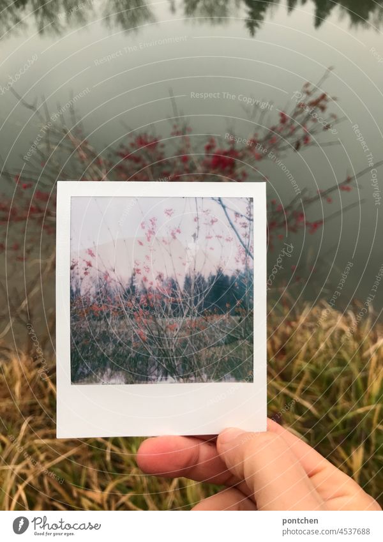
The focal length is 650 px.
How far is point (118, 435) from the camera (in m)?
0.270
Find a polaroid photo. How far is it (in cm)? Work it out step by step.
Location: (161, 308)
Edge pixels: (154, 434), (167, 183)
Span in the image = √((167 − 154)² + (434 − 183)²) = 251 px
Actual span ≈ 10.5 cm
Depth = focal length × actual span / span in the image = 650 × 10.5 / 251 = 27.2 cm
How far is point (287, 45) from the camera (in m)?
0.280
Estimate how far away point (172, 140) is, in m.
0.278
